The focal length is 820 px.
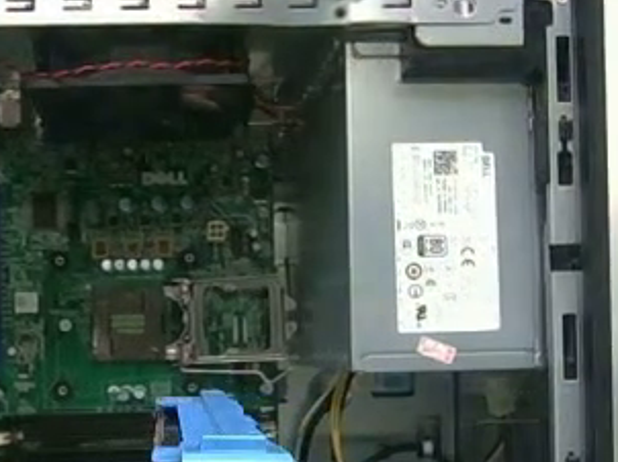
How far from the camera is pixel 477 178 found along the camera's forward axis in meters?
0.355

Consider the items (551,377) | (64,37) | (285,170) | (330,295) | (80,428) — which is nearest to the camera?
(64,37)

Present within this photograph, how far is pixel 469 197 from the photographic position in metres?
0.354

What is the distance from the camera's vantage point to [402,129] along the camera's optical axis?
1.155 ft

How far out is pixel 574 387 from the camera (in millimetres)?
342

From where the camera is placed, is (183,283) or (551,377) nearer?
(551,377)

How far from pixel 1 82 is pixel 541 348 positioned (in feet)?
0.931

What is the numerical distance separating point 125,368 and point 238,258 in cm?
9.1

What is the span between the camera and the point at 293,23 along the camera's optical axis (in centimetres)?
33.6

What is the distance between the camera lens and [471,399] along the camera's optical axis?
0.479 metres

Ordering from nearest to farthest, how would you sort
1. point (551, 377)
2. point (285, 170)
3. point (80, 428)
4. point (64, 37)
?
point (64, 37) → point (551, 377) → point (80, 428) → point (285, 170)

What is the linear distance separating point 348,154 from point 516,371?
118mm

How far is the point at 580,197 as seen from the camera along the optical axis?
352 millimetres

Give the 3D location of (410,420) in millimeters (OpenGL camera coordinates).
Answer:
(60, -113, -492)

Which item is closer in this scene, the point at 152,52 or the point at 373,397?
the point at 152,52

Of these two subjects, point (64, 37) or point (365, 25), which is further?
point (365, 25)

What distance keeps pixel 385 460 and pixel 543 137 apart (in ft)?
0.723

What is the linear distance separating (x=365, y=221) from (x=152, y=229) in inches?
6.52

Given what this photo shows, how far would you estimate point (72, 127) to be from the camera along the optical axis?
38.9 cm

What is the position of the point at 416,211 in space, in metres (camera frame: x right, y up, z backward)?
(0.043, 0.007, -0.349)

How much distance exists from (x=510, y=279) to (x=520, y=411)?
63mm

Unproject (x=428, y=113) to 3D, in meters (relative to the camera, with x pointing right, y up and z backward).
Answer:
(0.048, 0.047, -0.355)

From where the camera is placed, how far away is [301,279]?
1.444 feet
